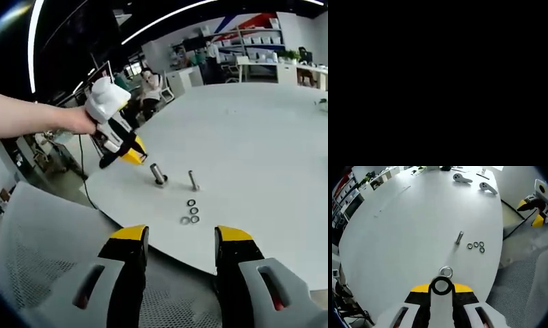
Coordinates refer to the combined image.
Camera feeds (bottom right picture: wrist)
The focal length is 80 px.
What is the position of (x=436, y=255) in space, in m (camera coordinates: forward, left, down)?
(0.222, 0.010, 0.023)

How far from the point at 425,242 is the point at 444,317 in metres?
0.234

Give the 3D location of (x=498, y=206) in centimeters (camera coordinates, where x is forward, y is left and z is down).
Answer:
(30.2, -31.8, -22.2)

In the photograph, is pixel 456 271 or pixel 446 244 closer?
pixel 456 271

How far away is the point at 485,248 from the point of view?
226 mm

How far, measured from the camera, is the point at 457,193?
0.322 meters

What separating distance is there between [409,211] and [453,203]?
0.611 ft

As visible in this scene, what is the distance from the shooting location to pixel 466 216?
26.9 centimetres

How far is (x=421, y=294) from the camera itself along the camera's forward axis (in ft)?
0.240

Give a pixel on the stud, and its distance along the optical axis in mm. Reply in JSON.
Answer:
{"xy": [459, 237], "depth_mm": 194}

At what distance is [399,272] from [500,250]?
341 millimetres

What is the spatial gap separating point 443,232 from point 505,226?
28.1 cm

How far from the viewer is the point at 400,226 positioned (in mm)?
261

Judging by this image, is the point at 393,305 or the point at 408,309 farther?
the point at 393,305

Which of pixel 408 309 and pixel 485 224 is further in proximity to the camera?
pixel 485 224

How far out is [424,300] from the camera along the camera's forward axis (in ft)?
0.210

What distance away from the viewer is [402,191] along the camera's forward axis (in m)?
0.357

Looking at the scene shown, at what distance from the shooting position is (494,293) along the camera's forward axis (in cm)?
17.8

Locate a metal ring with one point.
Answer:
[445,270]
